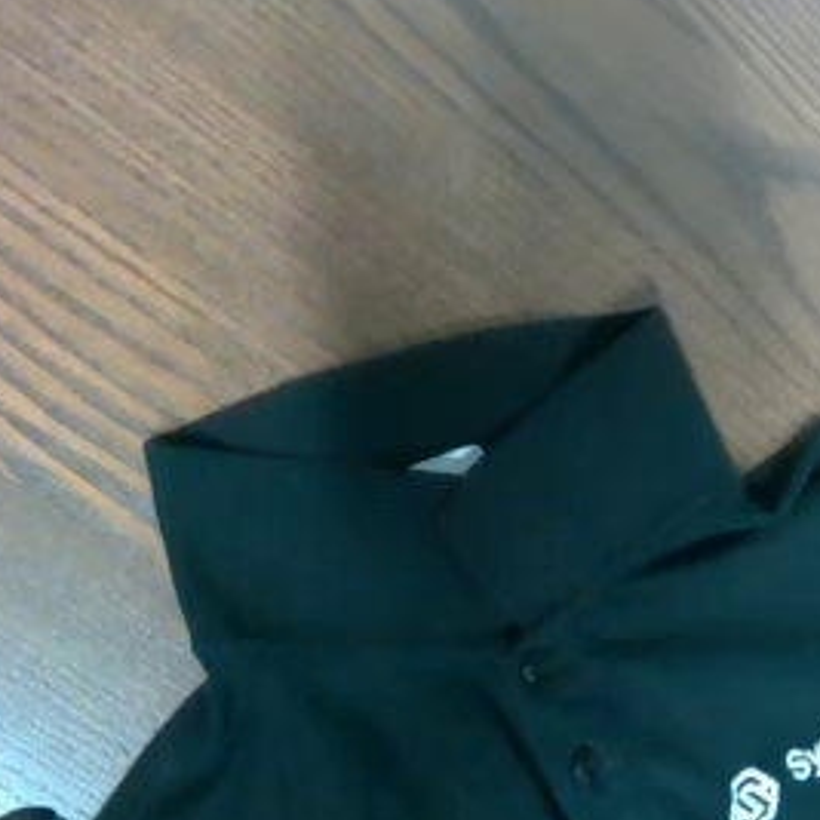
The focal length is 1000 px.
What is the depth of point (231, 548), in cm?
31.8
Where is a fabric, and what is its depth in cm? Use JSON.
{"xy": [615, 753], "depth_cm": 35.2}
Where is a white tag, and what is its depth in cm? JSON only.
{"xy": [452, 462], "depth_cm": 35.0}
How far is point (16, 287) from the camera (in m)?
0.307
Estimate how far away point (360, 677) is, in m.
0.327
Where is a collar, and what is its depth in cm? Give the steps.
Position in the image: (566, 394)
Edge pixels: (177, 569), (708, 418)
Size in pixels = √((708 - 177)² + (569 - 418)²) = 552 px
True size ≈ 19.4 cm
Distance from the camera = focal length · true size / size in pixels = 1000 · 19.4 / 552 = 35.1 cm
